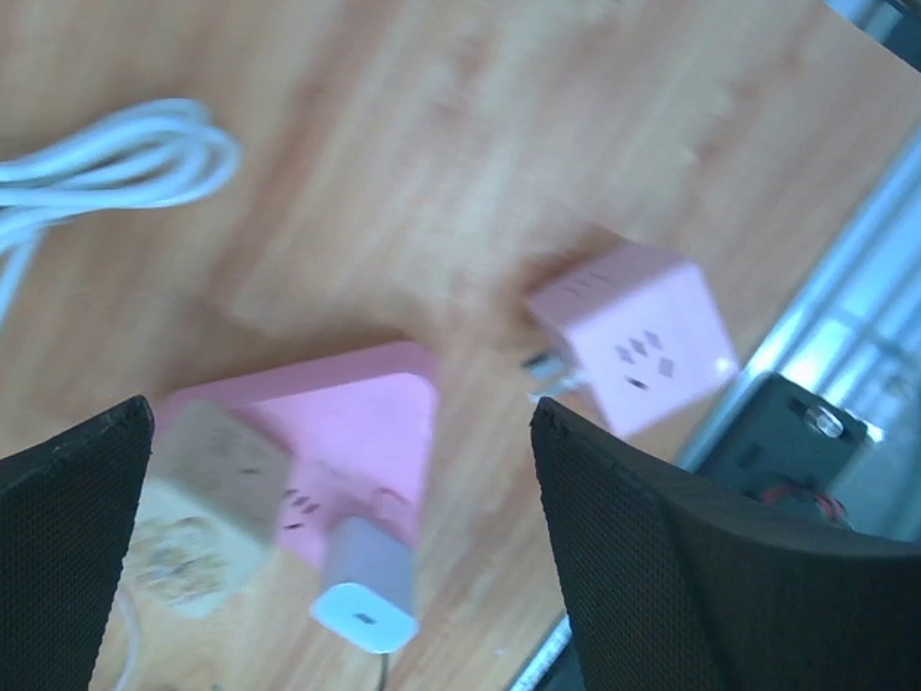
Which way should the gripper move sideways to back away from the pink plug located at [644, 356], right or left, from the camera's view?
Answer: left
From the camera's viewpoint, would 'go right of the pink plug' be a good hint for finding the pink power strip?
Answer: no
